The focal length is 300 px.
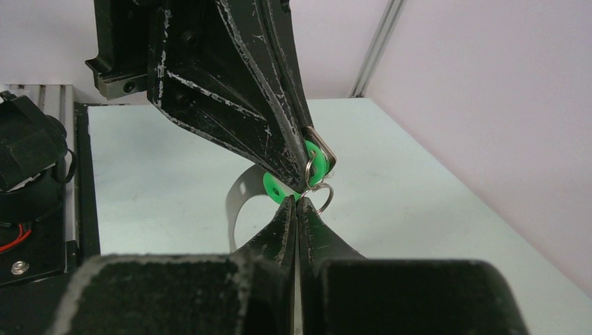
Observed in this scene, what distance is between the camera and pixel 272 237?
91mm

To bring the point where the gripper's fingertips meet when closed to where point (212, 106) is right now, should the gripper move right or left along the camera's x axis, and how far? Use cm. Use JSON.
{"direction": "left", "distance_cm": 4.1}

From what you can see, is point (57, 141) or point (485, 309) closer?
point (485, 309)

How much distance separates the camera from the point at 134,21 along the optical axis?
0.12 metres

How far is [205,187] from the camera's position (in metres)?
0.48

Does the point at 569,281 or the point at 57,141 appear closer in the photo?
the point at 57,141

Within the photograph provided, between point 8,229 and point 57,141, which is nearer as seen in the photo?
point 57,141

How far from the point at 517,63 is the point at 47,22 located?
846 mm

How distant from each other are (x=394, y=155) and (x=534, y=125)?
266mm

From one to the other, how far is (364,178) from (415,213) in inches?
4.60

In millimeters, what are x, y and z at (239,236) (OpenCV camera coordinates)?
(-83, 97, 427)

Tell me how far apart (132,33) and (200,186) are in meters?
0.37

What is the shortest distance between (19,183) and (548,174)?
80.1 cm

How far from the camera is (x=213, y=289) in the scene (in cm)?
3.2

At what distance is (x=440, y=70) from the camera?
2.320 feet

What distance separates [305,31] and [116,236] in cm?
60.0

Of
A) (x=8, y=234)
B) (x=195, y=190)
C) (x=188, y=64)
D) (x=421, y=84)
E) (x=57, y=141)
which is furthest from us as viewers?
(x=421, y=84)

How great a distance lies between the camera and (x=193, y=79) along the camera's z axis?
0.428 ft

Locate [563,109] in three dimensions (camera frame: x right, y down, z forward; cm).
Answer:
(46.8, -10.5, 52.4)

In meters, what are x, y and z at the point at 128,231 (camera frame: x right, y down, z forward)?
(-0.222, 0.082, 0.389)

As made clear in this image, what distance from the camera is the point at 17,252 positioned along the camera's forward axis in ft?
1.07

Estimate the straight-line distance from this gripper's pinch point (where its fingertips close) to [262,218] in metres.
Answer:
0.32

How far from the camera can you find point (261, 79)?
11.7cm

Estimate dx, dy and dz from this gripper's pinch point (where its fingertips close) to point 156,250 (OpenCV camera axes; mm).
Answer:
(-181, 87, 230)

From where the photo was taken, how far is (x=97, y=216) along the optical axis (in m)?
0.39

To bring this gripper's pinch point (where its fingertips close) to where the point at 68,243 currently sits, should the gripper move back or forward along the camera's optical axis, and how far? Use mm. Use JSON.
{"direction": "forward", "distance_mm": 204}

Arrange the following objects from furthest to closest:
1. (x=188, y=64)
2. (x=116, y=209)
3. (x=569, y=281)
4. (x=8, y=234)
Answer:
(x=569, y=281) → (x=116, y=209) → (x=8, y=234) → (x=188, y=64)
